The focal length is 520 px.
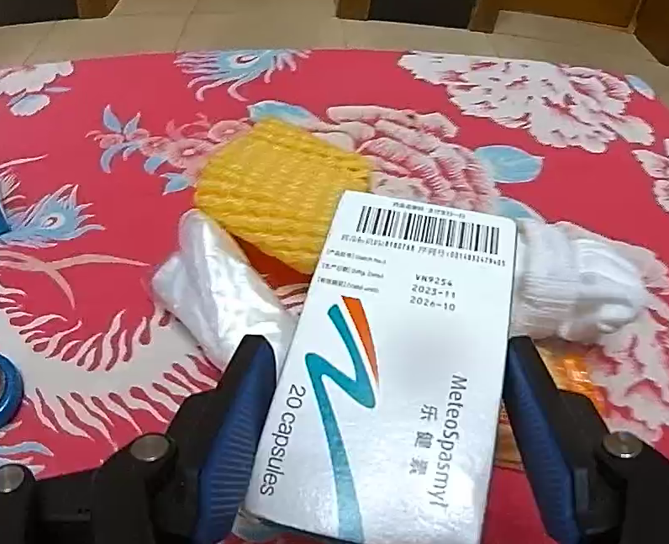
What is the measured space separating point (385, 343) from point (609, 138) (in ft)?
0.87

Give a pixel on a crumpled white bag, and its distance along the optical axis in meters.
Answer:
(215, 281), 0.168 meters

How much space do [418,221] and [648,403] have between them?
13.2 cm

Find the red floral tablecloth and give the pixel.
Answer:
(131, 129)

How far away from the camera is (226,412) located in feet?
0.30

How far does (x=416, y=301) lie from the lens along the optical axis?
121 mm

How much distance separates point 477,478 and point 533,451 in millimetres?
13

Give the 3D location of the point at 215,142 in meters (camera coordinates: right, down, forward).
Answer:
(-0.062, -0.065, 0.255)

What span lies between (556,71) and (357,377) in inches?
12.90

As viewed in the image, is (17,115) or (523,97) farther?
(523,97)

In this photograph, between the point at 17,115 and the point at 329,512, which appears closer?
the point at 329,512

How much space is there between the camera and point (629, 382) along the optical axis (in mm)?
183

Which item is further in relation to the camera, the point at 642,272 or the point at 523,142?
the point at 523,142

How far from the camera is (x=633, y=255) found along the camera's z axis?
228mm

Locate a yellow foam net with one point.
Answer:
(282, 188)

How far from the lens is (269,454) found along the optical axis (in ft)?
0.34

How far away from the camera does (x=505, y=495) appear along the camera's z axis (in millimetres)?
156

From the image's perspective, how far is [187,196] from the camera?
23.0cm

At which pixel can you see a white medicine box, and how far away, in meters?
[400,398], 0.107 meters

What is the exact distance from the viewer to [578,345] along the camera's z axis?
7.61 inches

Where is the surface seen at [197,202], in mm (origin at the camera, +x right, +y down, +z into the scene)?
(-49, -24, 179)
